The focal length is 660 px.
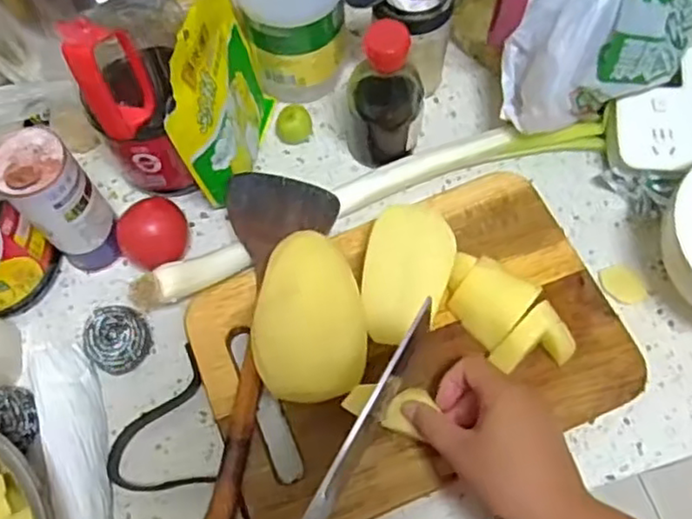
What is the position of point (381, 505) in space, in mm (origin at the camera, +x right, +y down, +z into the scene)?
(23, 166, 456)

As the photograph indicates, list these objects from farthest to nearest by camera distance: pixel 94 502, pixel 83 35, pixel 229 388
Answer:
pixel 229 388 > pixel 94 502 > pixel 83 35

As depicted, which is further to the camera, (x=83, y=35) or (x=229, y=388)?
(x=229, y=388)

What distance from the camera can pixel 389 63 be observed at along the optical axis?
48.1 cm

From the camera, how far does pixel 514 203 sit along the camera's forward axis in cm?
54.4

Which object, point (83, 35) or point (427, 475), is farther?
point (427, 475)

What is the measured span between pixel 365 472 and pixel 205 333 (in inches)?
6.19

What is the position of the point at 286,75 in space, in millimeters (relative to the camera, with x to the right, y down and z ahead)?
(-52, -160, 567)

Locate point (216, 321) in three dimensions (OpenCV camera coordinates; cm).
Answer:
(-10.1, 4.8, 51.2)

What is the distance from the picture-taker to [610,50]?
1.664 ft

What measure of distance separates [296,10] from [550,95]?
20.8 cm

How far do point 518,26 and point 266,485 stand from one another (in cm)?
40.1

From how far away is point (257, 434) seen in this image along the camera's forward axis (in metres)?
0.482

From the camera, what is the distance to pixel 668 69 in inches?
21.13

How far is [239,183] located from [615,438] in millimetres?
341

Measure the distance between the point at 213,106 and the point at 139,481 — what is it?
0.928 feet

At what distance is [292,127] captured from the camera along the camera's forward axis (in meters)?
0.580

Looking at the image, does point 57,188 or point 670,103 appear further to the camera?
point 670,103

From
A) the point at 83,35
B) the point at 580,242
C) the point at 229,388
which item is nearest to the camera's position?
the point at 83,35

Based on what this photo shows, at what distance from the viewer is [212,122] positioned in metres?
0.487

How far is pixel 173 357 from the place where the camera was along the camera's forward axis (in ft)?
1.720

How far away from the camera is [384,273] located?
19.31 inches

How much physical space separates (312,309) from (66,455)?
0.201 meters
